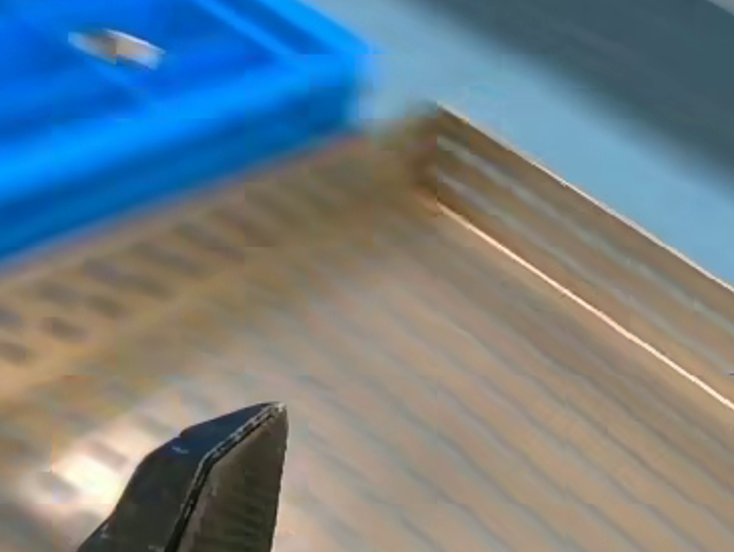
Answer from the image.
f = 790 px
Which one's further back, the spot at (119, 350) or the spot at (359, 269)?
My answer is the spot at (359, 269).
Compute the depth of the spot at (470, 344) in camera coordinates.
Around 27.3 cm.
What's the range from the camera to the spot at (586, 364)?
It's 27.5 cm away.
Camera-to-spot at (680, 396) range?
It's about 27.0 cm away.
